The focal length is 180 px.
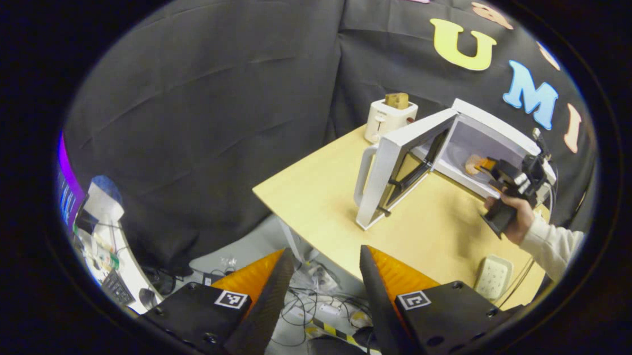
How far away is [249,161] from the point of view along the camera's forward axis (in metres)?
0.86

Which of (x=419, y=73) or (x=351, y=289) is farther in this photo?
(x=351, y=289)

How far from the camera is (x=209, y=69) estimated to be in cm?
46.5

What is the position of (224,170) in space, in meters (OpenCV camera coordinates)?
(-0.438, -0.033, 0.785)

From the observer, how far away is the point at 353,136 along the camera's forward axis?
0.71m

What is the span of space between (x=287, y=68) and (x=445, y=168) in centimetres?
81.4

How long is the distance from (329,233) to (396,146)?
0.27m

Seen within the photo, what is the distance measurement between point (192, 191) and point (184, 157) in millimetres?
207

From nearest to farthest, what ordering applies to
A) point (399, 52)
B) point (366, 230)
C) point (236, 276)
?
point (236, 276)
point (366, 230)
point (399, 52)

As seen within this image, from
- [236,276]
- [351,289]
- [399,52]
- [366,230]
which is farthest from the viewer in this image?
[351,289]

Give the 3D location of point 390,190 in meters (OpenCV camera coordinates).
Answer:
(0.134, 0.028, 0.306)

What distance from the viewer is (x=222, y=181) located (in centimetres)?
80.6

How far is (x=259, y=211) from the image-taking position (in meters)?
1.12

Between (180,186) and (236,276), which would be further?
(180,186)

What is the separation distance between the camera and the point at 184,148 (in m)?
0.58

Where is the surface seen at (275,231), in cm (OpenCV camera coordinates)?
(-29.3, 43.4, 121.2)

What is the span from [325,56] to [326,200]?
84.4 cm

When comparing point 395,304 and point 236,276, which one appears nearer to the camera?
point 395,304

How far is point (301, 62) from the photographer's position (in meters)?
0.71

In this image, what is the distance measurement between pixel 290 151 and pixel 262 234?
0.70 meters

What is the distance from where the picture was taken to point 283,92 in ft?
2.49

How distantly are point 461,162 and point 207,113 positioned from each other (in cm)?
96.9

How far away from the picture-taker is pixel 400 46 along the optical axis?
60.0 cm
